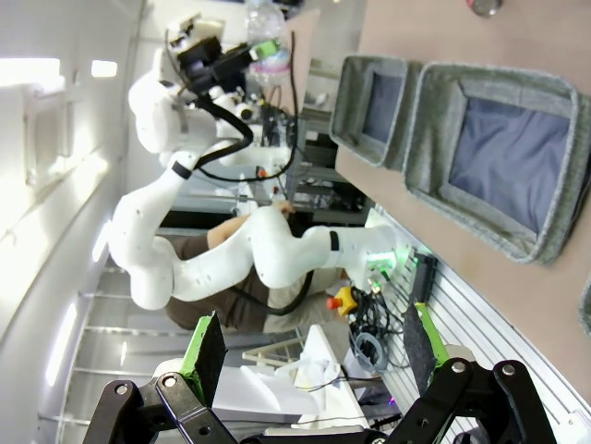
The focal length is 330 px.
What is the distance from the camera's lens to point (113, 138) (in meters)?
4.215

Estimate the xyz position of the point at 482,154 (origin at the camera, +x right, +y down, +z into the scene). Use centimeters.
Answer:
(29.6, -12.0, 46.4)

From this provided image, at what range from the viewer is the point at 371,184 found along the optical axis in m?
0.801

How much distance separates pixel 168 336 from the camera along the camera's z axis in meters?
3.650

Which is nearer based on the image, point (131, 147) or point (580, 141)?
point (580, 141)

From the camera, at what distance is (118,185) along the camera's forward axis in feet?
15.995

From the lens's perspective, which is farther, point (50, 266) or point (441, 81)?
point (50, 266)

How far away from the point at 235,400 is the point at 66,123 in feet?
9.880

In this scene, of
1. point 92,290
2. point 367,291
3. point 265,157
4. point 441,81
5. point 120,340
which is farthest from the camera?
point 92,290

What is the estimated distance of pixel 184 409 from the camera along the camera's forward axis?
9.2 centimetres

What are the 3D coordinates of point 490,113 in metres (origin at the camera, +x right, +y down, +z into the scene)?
(0.305, -0.181, 0.440)

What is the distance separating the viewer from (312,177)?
204.6 cm

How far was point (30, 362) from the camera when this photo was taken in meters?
2.016

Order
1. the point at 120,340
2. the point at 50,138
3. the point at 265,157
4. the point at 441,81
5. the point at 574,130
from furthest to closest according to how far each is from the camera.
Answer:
the point at 120,340
the point at 50,138
the point at 265,157
the point at 441,81
the point at 574,130

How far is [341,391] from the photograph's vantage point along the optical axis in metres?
0.937

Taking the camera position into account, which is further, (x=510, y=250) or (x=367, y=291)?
(x=367, y=291)

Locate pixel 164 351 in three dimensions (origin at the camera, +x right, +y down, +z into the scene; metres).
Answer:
(-1.432, 1.338, 3.440)

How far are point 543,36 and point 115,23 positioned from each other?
15.796 feet

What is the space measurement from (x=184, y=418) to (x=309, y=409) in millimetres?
974

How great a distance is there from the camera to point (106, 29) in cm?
317.3

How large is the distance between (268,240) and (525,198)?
22.12 inches

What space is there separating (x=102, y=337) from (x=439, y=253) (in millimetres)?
3786
